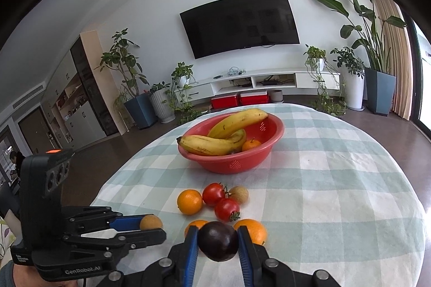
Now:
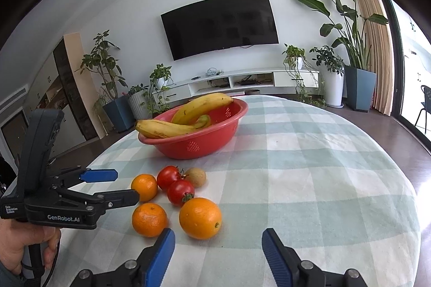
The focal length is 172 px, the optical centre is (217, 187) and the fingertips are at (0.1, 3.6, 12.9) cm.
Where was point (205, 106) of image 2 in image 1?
[243, 122]
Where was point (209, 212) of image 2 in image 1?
[257, 232]
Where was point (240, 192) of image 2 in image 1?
[279, 211]
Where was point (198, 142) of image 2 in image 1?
[240, 161]
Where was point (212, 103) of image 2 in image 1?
[250, 119]
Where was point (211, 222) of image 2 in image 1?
[259, 241]
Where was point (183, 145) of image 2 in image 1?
[226, 163]
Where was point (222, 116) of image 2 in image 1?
[258, 131]
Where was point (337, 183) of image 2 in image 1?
[360, 206]
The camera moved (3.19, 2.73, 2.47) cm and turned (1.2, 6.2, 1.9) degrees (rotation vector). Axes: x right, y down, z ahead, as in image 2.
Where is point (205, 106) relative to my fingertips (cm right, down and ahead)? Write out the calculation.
Match in image 1: (243, 122)
Lens distortion: too large to triangulate
Depth by eye ≈ 26.4 cm
Right of the camera ≈ -2.1 cm
Down from the camera ≈ -13.7 cm
Offset = (right, down, depth) - fingertips = (-2.1, -13.7, 26.4) - (0.1, 3.6, 12.9) = (-2.2, -17.3, 13.5) cm
Between the fingers? no
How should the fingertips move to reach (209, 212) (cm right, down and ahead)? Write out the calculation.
Match in image 1: (257, 232)
Lens distortion: too large to triangulate
Depth by eye ≈ 14.3 cm
Right of the camera = (x - centre x) × depth / focal length = (209 - 217) × 14.3 / 172 = -0.7 cm
Down from the camera = (y - centre y) × depth / focal length = (212 - 187) × 14.3 / 172 = 2.1 cm
Offset = (right, down, depth) - fingertips = (-0.7, 2.1, 14.3) - (0.1, 3.6, 12.9) = (-0.8, -1.5, 1.4) cm
Between the fingers? no
